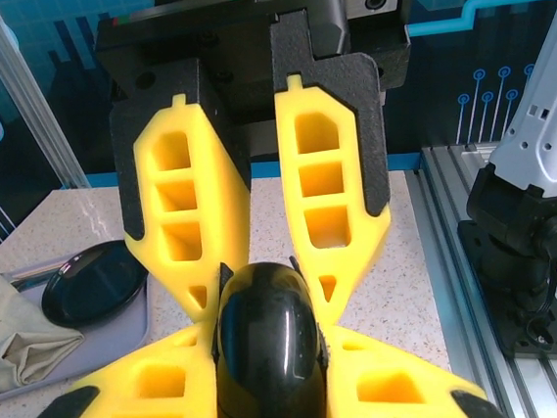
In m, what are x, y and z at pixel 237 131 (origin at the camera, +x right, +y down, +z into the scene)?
(-0.015, -0.028, 0.136)

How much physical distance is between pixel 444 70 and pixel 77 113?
2.223 ft

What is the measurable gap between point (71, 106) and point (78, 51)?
0.382ft

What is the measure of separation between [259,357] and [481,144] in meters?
0.723

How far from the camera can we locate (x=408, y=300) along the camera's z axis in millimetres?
447

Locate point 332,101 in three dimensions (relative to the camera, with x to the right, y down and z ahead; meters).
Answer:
(0.013, -0.026, 0.092)

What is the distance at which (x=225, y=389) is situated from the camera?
65mm

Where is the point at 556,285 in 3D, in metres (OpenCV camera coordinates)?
(0.298, 0.082, 0.413)

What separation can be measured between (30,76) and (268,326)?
2.694 ft

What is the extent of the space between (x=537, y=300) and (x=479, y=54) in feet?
1.257

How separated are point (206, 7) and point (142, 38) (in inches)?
0.76

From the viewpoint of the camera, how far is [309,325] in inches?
2.83

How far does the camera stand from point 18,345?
0.411 m

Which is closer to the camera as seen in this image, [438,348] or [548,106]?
[548,106]

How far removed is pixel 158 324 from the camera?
1.543ft

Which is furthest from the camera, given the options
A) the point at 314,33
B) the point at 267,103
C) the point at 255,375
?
the point at 267,103

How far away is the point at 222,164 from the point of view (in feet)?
0.354

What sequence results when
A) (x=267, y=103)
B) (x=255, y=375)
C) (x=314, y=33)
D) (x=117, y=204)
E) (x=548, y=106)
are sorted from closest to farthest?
1. (x=255, y=375)
2. (x=314, y=33)
3. (x=267, y=103)
4. (x=548, y=106)
5. (x=117, y=204)

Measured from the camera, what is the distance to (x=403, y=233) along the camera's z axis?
534mm

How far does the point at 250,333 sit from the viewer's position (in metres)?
0.068

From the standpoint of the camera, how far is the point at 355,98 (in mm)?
92

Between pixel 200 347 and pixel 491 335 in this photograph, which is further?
pixel 491 335
